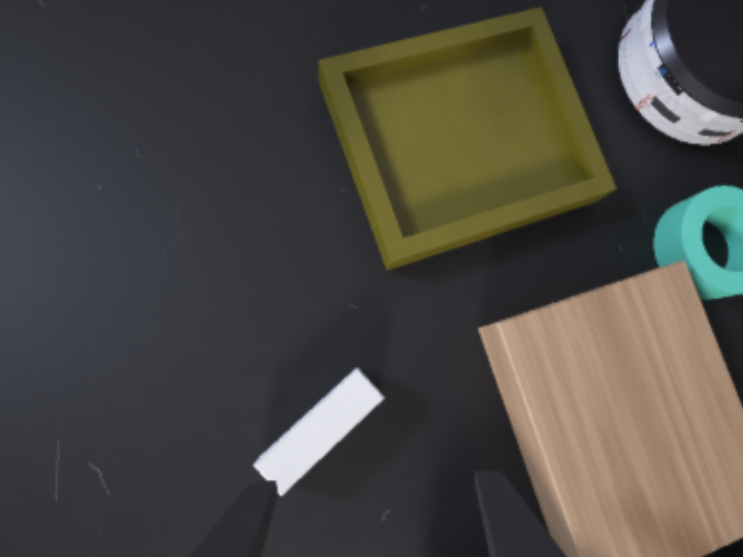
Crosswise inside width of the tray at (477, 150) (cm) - 8.0 cm
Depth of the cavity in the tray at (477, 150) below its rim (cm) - 0.9 cm
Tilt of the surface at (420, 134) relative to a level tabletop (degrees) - 0°
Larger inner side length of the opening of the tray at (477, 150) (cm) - 9.6 cm
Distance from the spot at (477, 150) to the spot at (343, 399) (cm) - 13.1 cm
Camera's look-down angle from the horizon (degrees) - 78°
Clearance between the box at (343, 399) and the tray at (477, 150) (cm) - 4.7 cm
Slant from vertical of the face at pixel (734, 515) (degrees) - 90°
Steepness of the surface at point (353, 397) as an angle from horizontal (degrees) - 0°
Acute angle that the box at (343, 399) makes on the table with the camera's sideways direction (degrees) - 42°
